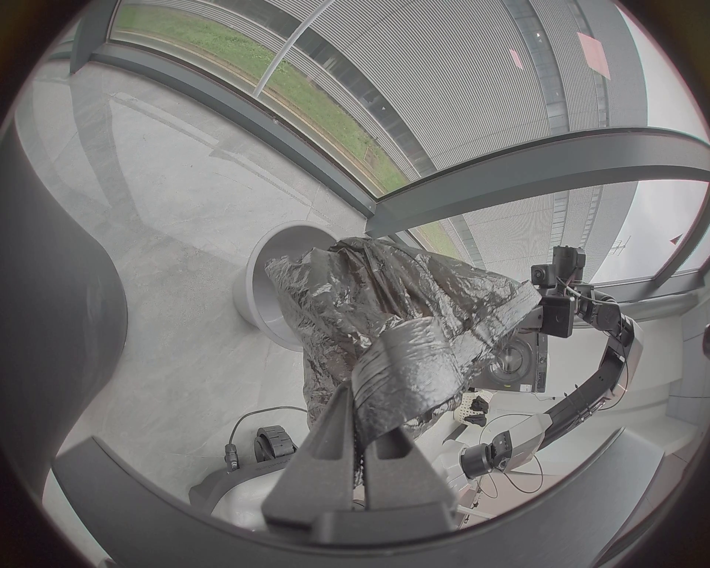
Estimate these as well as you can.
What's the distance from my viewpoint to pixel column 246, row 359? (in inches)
17.1
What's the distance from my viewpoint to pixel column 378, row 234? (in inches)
30.6
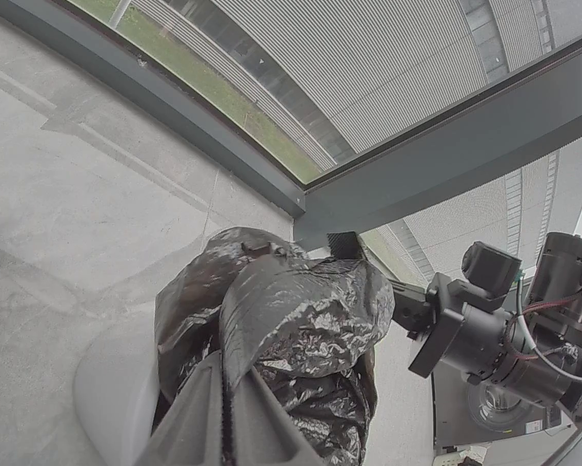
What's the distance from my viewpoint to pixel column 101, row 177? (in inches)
12.3
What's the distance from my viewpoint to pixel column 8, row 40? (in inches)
7.7
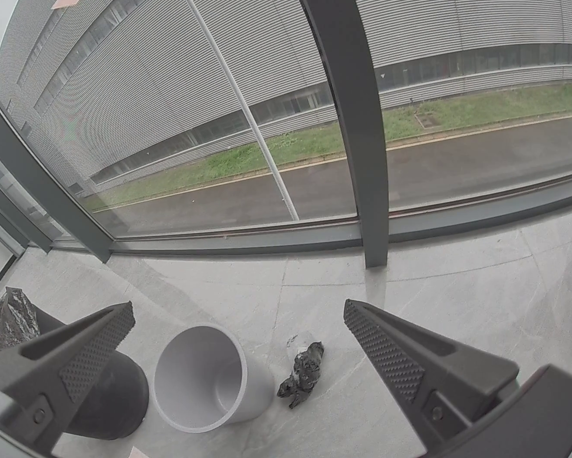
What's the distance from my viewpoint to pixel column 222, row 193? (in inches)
29.1
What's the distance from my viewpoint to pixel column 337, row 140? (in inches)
22.1
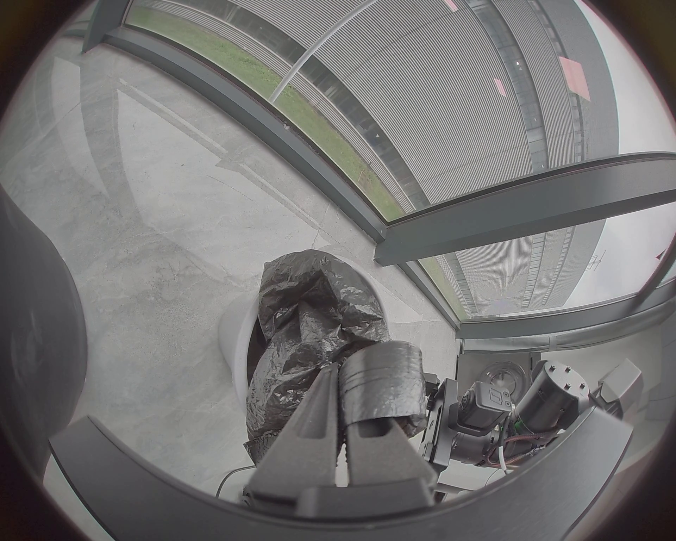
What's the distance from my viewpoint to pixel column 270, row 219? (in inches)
16.2
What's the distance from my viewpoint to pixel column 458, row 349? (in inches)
67.3
